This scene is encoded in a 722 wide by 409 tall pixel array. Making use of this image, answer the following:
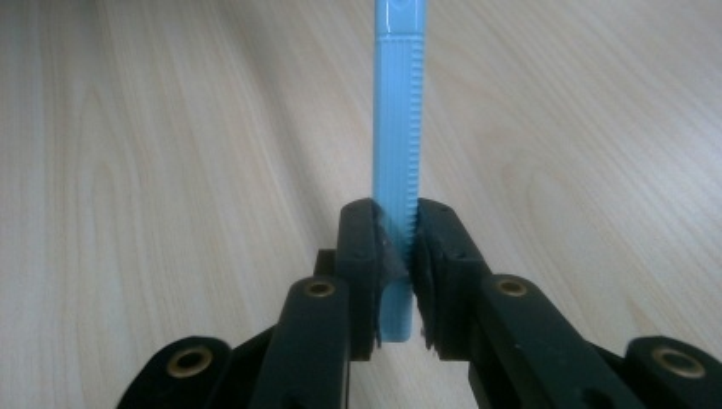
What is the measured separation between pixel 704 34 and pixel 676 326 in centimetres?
20.0

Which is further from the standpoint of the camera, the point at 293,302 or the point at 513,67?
the point at 513,67

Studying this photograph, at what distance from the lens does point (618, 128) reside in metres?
0.201

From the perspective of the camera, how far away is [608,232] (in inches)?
6.85

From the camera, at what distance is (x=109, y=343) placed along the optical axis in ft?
0.466

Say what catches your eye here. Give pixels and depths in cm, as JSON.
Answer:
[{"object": "ribbed blue handle", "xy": [395, 171], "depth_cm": 8.6}]

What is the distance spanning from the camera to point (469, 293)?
0.073 metres

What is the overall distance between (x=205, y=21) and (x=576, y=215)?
0.232m

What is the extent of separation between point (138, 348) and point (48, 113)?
0.132 m

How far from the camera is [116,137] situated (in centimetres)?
18.2

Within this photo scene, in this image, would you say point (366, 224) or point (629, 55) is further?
point (629, 55)

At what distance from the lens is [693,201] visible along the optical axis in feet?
0.602

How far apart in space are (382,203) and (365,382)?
8.6 centimetres

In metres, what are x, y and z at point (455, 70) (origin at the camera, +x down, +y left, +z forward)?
(-0.079, -0.056, 0.214)

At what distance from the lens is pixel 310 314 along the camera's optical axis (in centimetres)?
6.3

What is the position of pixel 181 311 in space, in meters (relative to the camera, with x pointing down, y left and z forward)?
(0.042, 0.072, 0.148)

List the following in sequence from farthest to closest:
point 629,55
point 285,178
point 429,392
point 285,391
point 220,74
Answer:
point 629,55, point 220,74, point 285,178, point 429,392, point 285,391

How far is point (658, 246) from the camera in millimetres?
172
